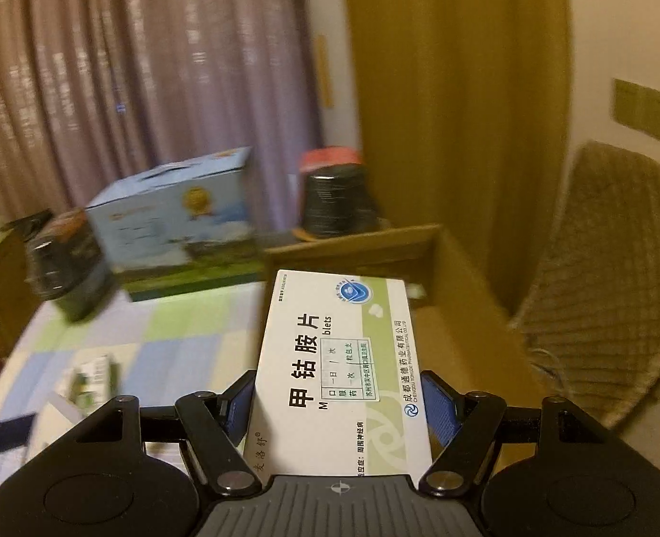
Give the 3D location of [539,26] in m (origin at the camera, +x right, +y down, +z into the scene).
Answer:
(0.438, -0.526, 0.533)

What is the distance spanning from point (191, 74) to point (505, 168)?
1241mm

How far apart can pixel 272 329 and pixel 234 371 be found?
33.1 cm

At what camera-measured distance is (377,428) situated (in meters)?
0.115

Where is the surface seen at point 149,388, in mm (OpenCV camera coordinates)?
(-252, 162, 429)

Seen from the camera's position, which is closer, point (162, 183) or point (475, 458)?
point (475, 458)

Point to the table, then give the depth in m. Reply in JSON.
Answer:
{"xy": [102, 339], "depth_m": 0.525}

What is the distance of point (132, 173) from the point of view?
1.365 metres

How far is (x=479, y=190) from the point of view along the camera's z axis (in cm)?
74.1

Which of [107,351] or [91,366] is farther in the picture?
[107,351]

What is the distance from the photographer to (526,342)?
2.578 feet

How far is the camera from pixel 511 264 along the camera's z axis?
0.872 m

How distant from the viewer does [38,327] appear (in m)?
0.570

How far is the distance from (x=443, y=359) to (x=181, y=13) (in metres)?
1.540

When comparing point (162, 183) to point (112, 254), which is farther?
point (112, 254)

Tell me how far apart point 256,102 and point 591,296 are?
1.332 meters

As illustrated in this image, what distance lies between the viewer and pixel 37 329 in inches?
22.24

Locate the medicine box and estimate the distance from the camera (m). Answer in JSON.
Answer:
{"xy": [341, 372], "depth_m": 0.134}

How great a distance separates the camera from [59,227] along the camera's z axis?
52.6cm
